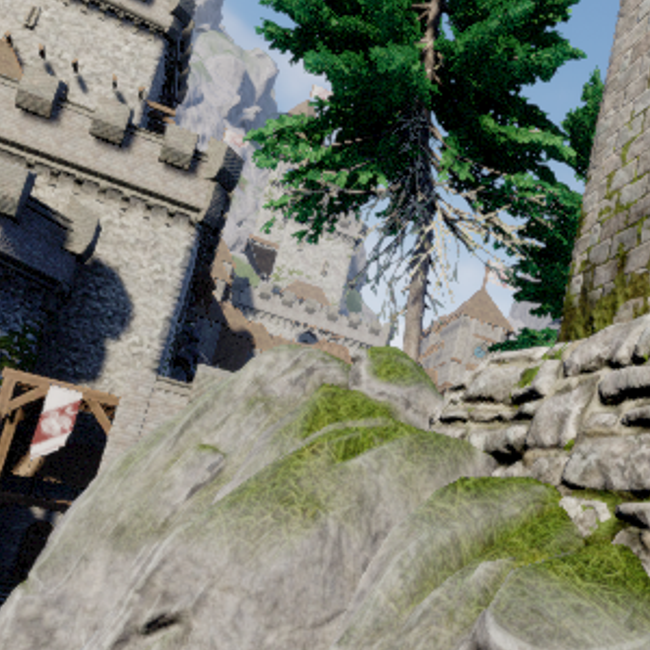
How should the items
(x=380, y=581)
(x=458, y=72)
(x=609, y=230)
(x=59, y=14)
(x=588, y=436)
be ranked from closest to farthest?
(x=380, y=581)
(x=588, y=436)
(x=609, y=230)
(x=458, y=72)
(x=59, y=14)

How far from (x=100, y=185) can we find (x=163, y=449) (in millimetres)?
29778

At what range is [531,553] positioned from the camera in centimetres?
281

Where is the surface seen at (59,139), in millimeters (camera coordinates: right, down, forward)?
(-11406, -7929, 35452)

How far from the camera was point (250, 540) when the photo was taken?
3.31 m

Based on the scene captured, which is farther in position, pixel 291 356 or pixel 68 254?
pixel 68 254

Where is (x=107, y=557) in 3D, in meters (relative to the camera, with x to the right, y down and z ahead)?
(-1.99, 2.21, 6.72)

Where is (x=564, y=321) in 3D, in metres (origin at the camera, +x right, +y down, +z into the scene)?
(1.95, -0.03, 5.43)

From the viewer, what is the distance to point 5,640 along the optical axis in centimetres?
617

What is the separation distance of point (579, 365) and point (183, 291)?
32884 millimetres

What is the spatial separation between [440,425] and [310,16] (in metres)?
7.41

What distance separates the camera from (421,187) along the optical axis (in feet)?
37.0

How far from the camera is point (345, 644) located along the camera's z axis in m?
2.46

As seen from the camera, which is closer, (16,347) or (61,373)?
(16,347)

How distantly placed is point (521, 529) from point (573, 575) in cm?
62

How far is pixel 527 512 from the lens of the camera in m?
3.24

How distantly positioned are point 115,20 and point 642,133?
5168 cm

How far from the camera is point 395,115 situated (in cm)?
1198

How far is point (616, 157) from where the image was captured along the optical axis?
5.06 meters

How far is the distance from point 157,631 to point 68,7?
5369 cm

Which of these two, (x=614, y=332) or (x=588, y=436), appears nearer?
(x=588, y=436)

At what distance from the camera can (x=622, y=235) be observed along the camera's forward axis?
4.61 meters

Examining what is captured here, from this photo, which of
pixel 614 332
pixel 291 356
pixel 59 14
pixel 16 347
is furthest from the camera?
pixel 59 14
